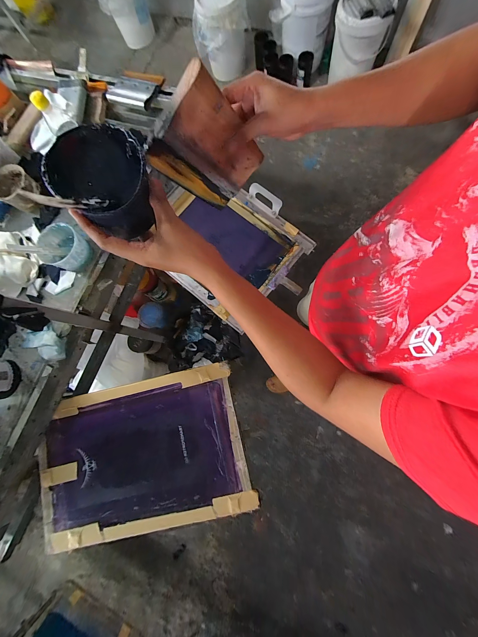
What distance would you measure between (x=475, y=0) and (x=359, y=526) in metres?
2.37

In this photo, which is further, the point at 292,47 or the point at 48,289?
the point at 292,47

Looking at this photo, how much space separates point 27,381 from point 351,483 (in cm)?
134.6

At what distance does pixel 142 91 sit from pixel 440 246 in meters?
0.88

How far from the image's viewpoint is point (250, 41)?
136.8 cm

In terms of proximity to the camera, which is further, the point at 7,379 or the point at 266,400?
the point at 266,400

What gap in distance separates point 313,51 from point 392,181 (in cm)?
92.3

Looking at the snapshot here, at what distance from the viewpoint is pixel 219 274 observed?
0.28 meters

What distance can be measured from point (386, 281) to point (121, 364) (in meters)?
1.05

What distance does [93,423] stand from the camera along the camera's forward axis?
64.1cm

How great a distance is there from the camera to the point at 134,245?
0.27 metres

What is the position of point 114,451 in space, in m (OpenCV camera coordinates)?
(-0.339, 0.364, 0.627)

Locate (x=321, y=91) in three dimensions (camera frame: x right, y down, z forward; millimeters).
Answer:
(107, -296, 299)

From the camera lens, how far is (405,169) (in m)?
1.31

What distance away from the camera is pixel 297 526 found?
1.14m

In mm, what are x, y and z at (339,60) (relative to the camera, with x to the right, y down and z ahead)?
(568, -1456, 1293)

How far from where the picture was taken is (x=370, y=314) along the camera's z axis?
28.7 cm

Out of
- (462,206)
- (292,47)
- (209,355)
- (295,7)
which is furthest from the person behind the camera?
(292,47)

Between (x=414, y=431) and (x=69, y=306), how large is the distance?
29.11 inches

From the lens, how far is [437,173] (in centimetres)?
21.8

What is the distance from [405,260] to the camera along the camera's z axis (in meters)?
0.24

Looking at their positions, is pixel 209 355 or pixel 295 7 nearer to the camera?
pixel 209 355

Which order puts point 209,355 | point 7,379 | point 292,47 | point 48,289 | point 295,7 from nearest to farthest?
1. point 7,379
2. point 48,289
3. point 209,355
4. point 295,7
5. point 292,47
